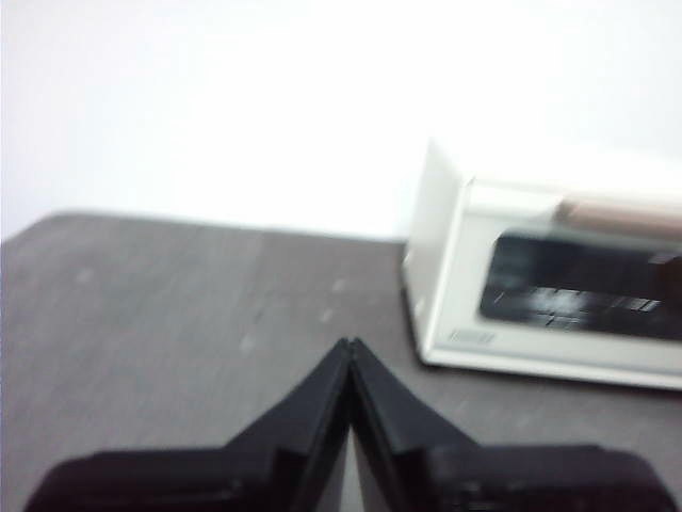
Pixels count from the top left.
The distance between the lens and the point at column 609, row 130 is 0.720 m.
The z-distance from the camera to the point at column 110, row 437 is 0.353 m.
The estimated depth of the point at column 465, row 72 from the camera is 0.675 m.
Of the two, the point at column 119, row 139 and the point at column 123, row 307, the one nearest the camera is the point at column 123, row 307.
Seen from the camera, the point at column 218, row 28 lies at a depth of 0.645 m.
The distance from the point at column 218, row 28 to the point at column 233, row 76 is 0.061 m.
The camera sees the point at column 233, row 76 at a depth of 0.670 m.
